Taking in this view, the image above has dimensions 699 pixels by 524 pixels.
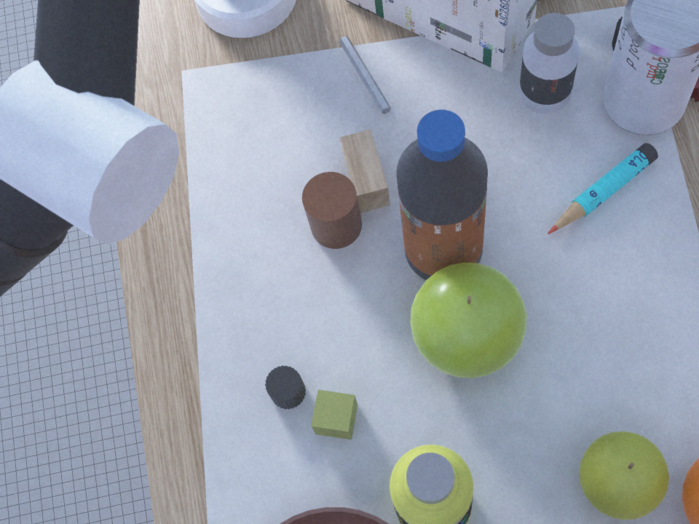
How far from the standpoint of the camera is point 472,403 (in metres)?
0.784

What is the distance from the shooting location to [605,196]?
82.2 centimetres

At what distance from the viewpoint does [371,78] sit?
2.908 ft

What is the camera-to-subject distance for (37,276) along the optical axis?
1.619 meters

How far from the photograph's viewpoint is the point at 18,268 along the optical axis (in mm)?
603

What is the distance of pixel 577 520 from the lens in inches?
29.36

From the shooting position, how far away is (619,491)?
2.299 ft

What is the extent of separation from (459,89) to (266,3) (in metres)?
0.180

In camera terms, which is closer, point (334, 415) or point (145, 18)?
point (334, 415)

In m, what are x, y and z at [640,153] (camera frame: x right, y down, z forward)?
(0.229, -0.086, 0.830)

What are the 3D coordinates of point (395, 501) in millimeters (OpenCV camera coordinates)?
(29, 155, 683)

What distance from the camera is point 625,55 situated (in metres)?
0.775

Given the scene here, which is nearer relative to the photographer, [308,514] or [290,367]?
[308,514]

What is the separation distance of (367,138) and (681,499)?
35.7cm

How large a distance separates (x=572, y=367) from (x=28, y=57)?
1283 millimetres

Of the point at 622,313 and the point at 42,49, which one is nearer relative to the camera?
the point at 42,49

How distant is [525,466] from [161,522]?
26.9cm
